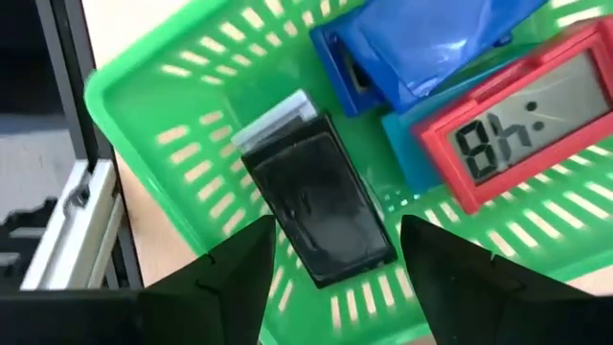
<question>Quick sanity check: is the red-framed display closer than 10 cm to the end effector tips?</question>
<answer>Yes.</answer>
